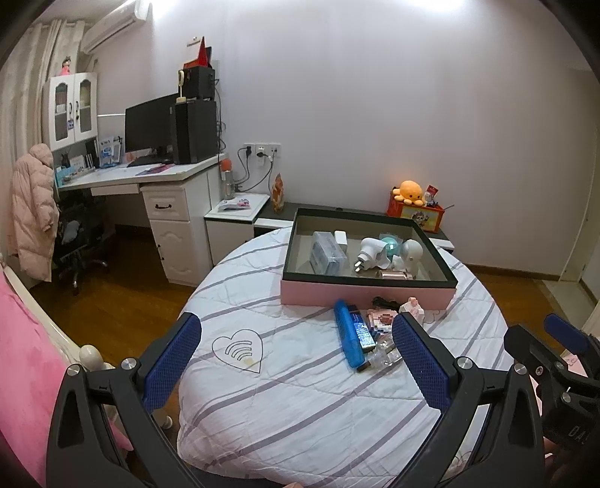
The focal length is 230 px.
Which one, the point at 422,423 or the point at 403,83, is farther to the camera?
the point at 403,83

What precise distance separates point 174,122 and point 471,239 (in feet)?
7.342

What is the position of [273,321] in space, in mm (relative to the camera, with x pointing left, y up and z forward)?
(28, -103, 310)

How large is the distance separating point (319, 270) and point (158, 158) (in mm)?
1463

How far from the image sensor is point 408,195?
1.210m

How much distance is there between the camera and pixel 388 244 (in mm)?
437

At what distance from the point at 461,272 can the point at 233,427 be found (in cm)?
50.6

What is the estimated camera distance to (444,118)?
108.7 centimetres

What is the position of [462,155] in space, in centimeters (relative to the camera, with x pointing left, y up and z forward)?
(-115.6, 62.5, 118.0)

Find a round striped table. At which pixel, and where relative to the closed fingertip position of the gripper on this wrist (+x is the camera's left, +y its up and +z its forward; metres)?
(300, 394), offset (-0.007, -0.127, 0.087)

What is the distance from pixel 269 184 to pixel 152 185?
0.762 meters

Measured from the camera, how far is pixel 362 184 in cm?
142.3

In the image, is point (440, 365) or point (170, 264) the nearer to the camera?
point (440, 365)

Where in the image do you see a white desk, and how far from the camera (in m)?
[149,176], 1.000 m

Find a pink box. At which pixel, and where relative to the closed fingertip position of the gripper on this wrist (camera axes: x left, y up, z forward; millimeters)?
[360, 294], offset (-96, -33, 190)

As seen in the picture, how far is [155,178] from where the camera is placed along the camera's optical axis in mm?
1001

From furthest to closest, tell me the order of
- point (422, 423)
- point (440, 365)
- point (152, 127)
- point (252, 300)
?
point (152, 127)
point (252, 300)
point (422, 423)
point (440, 365)

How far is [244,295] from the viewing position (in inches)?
13.76

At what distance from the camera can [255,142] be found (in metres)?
1.380

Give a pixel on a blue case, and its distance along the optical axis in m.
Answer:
[346, 338], 0.274 m

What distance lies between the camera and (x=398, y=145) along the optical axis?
1.253 metres
